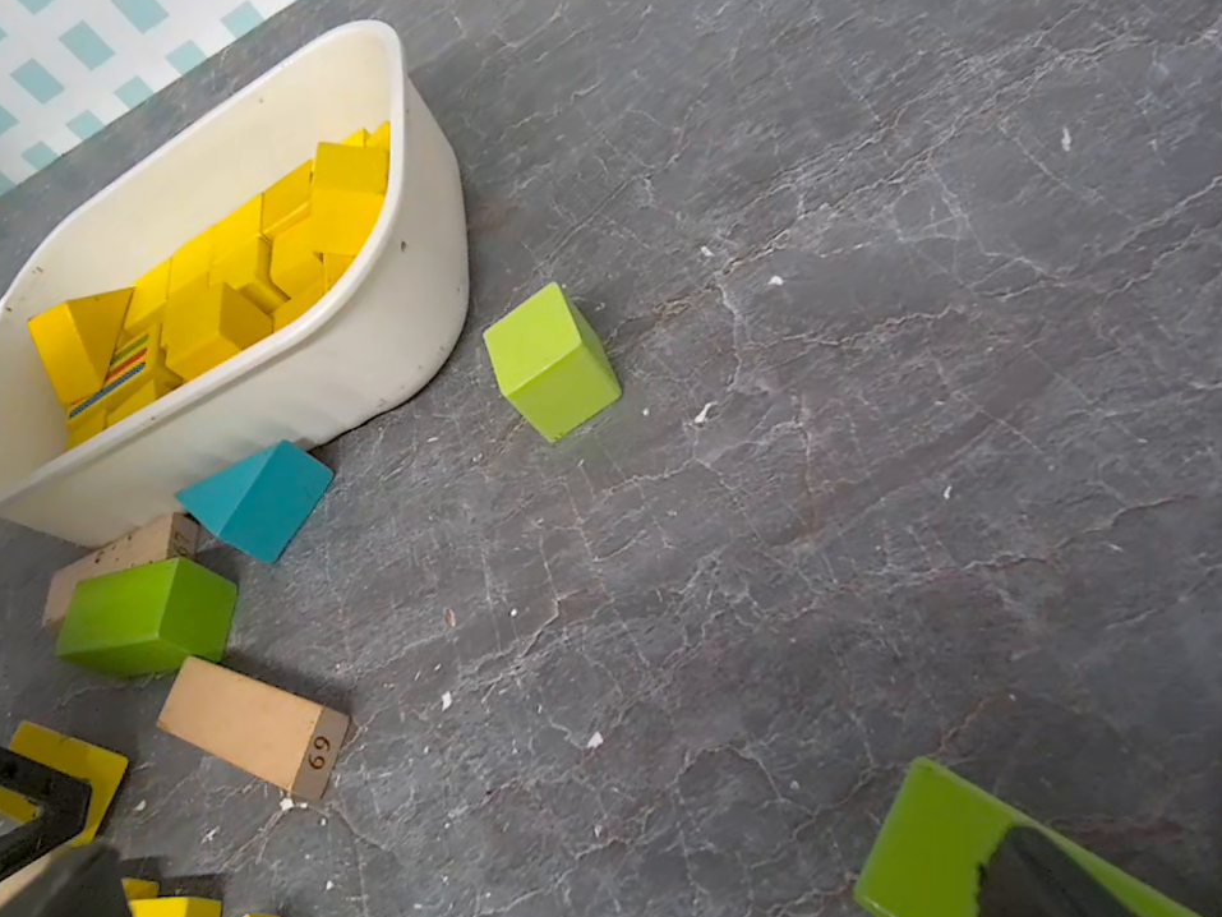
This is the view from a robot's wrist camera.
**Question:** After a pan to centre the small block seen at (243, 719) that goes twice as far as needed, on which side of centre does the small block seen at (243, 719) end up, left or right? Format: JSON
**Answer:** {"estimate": "right"}

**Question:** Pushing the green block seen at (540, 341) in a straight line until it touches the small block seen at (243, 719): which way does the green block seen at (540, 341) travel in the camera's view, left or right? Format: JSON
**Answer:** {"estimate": "left"}

